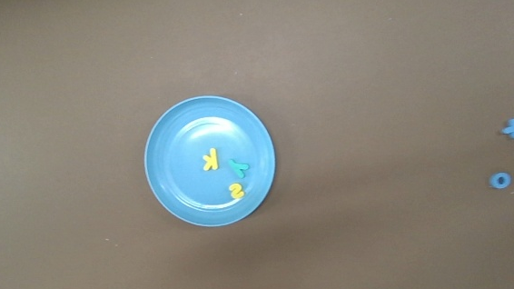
Width-wise, the blue plate comes in at 19.6 centimeters.
